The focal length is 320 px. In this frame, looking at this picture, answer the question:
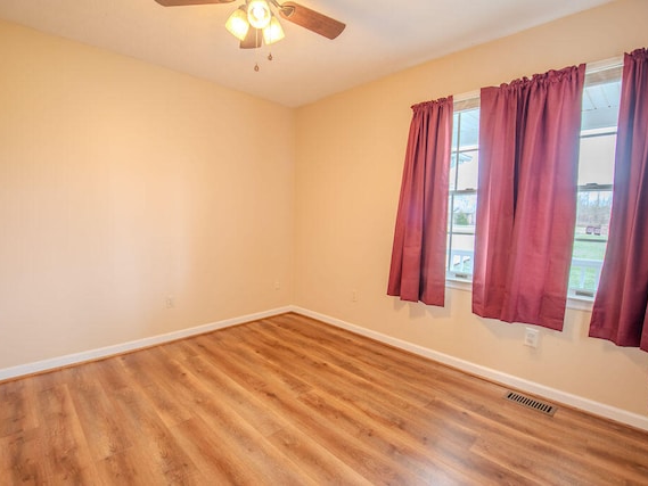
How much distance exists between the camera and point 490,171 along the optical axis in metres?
2.42

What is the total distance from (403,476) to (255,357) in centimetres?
160

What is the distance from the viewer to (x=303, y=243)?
410 centimetres

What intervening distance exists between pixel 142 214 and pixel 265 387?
1.90 metres

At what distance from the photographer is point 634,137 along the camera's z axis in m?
1.88

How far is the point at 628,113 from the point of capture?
75.2 inches

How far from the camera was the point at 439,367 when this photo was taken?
275 centimetres

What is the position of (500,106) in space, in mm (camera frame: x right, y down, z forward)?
(1265, -982, 2365)

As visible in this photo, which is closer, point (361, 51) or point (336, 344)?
point (361, 51)

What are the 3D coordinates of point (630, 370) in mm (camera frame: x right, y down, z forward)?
(1850, 772, 2011)

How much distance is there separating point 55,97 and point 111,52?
59cm

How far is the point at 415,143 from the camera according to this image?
283cm

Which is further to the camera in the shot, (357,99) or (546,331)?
(357,99)

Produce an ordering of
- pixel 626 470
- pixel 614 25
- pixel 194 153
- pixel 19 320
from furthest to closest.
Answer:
1. pixel 194 153
2. pixel 19 320
3. pixel 614 25
4. pixel 626 470

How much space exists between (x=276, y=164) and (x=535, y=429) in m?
3.41

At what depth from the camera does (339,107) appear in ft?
11.6

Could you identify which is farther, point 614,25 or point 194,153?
point 194,153

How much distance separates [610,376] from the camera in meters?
2.07

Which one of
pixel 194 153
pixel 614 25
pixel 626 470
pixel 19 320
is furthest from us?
pixel 194 153

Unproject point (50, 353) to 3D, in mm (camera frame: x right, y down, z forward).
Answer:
(-2173, 877, 2528)

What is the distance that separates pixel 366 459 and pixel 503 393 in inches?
50.0

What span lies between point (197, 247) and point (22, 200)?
4.56 ft

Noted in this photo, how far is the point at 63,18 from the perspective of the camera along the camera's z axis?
7.25 feet
